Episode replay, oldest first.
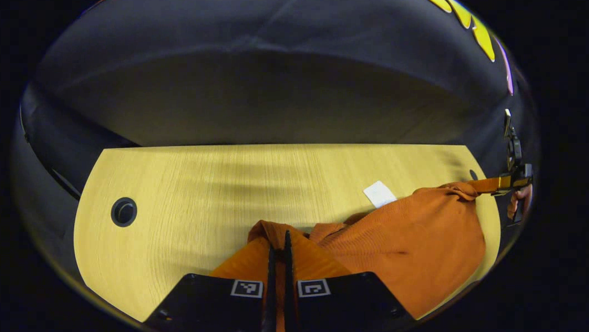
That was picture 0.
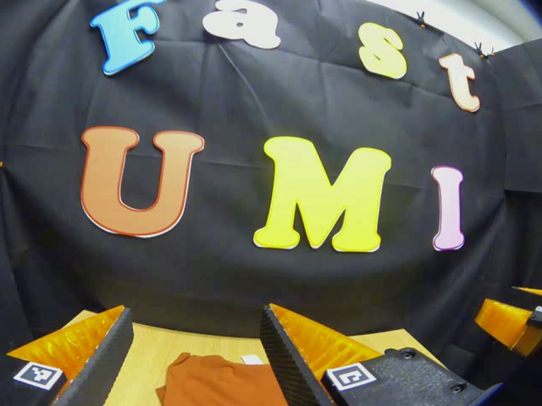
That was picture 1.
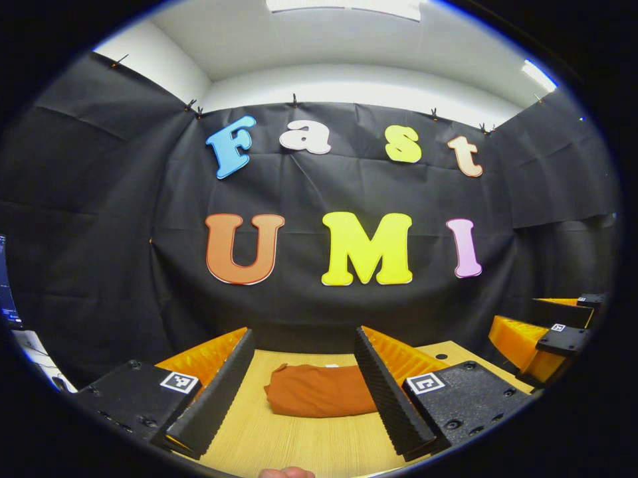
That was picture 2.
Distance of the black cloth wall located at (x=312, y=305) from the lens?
I'd estimate 0.708 m.
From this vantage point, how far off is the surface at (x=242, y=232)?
0.742 m or so.
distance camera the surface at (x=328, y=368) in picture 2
0.557 m.
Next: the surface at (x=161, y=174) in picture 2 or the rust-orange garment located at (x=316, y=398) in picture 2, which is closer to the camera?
It's the rust-orange garment located at (x=316, y=398) in picture 2.
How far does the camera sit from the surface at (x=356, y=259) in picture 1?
That's 0.675 m.
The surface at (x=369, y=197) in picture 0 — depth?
Depth: 0.240 m.
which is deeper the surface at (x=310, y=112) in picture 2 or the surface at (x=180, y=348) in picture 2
The surface at (x=310, y=112) in picture 2 is farther.
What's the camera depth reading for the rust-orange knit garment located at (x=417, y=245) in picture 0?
I'd estimate 0.171 m.
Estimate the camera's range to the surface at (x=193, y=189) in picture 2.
The depth is 0.753 m.
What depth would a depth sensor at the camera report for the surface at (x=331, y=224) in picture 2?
Its depth is about 0.755 m.
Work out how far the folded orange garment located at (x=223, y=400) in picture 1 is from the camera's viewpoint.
Roughly 0.375 m.
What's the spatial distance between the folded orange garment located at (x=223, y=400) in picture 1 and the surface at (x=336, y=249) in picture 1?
About 0.470 m, straight-line.
